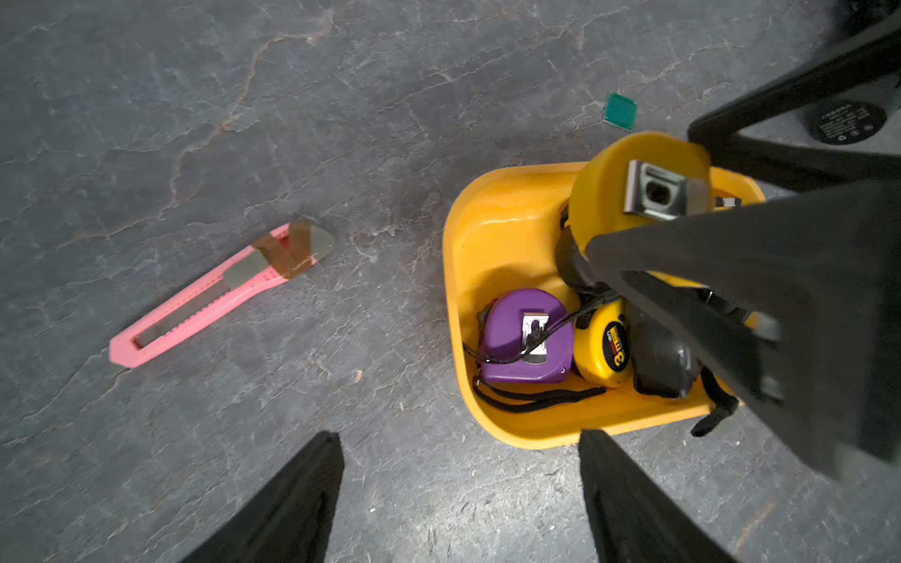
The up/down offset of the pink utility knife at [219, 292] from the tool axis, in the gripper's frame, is 0.8 in down.
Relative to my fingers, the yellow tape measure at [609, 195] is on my right.
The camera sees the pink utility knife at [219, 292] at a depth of 8.7 in.
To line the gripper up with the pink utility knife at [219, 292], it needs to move 6.4 in left.
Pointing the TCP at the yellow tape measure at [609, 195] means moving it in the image up.
